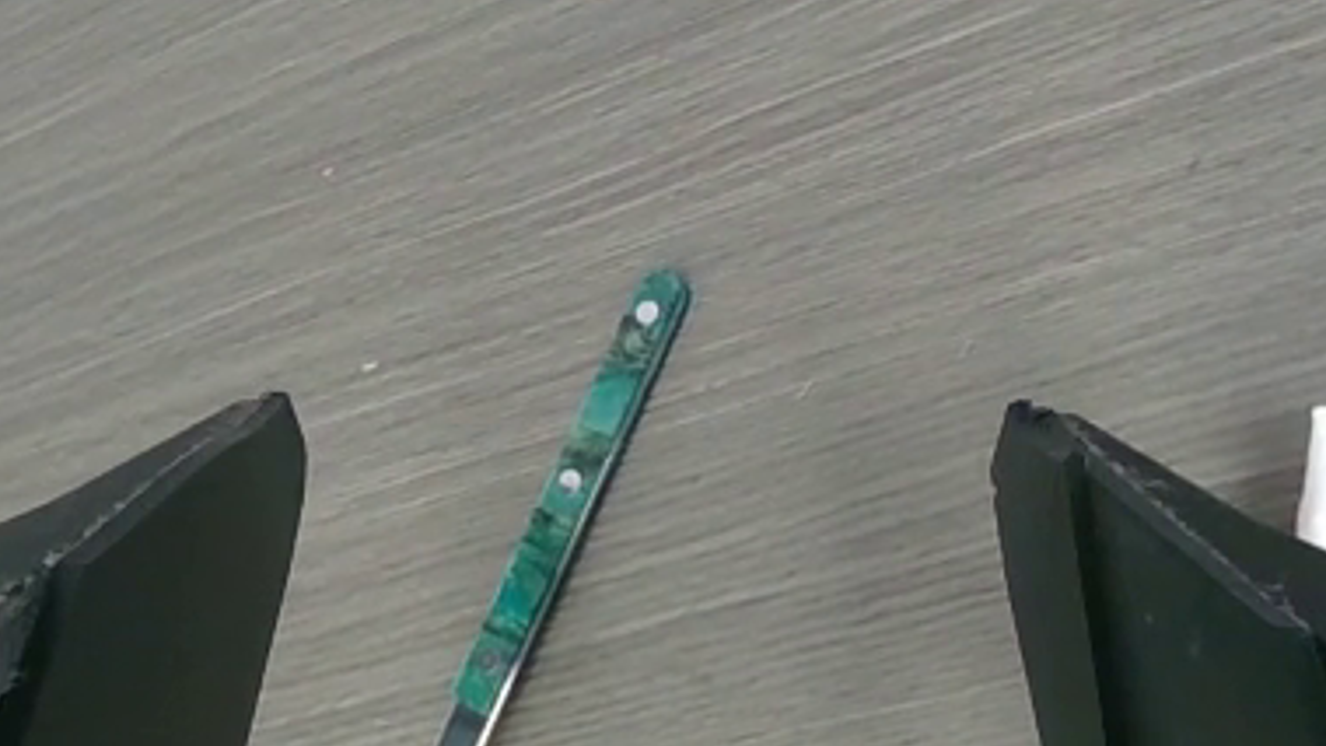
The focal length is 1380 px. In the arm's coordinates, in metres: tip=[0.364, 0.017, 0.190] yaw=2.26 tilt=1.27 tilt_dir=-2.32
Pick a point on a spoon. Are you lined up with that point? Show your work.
Spoon: pixel (512, 653)
Spot straight below the gripper: (965, 634)
Error right in the image ~ -0.104 m
Error up in the image ~ -0.002 m
Image right, in the arm's axes = (cos(yaw), sin(yaw)) = (cos(2.26), sin(2.26)) = (-0.636, 0.772)
Image up, in the arm's axes = (-sin(yaw), cos(yaw)) = (-0.772, -0.636)
Move = error right * image right + error up * image up = -0.104 * (-0.636, 0.772) + (-0.002) * (-0.772, -0.636) = (0.068, -0.079) m
Goal = tip + move = (0.364, 0.017) + (0.068, -0.079) = (0.432, -0.062) m
Length of the move = sqrt(0.068**2 + (-0.079)**2) = 0.104 m
Lined up (within 0.02 m)? 0.104 >= 0.02, so no
